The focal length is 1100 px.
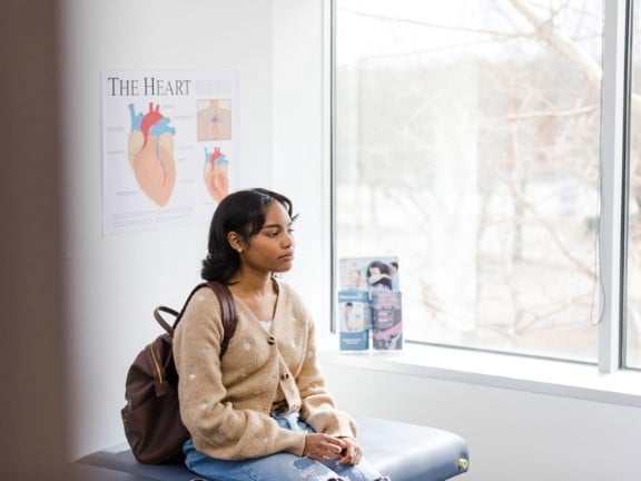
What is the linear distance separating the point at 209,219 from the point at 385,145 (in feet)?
2.31

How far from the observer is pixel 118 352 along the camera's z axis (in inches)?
111

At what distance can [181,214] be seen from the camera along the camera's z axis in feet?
9.88

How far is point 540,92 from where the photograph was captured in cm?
318

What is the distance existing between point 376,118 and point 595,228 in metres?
0.80

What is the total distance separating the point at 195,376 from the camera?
2.35 metres

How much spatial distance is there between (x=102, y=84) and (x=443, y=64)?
112cm

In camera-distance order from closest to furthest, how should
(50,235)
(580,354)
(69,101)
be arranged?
(50,235) → (69,101) → (580,354)

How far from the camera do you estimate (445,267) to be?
3421mm

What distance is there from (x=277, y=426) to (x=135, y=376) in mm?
350

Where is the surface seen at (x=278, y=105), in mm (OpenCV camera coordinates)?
(-128, -415, 3377)

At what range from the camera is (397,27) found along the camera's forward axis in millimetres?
3460

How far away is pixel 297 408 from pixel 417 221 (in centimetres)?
109

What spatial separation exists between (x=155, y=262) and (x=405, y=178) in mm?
931

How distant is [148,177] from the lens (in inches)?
114

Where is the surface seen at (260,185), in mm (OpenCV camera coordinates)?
(-178, -165, 3292)

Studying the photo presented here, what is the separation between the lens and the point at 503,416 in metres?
3.10

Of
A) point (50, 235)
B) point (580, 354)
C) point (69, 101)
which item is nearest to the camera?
point (50, 235)

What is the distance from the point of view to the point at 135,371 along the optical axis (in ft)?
8.17

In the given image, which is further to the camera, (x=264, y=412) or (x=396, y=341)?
(x=396, y=341)

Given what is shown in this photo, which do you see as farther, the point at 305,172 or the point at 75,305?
the point at 305,172

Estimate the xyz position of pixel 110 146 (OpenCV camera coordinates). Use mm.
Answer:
(-528, -237, 2773)

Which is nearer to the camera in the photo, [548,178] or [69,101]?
[69,101]
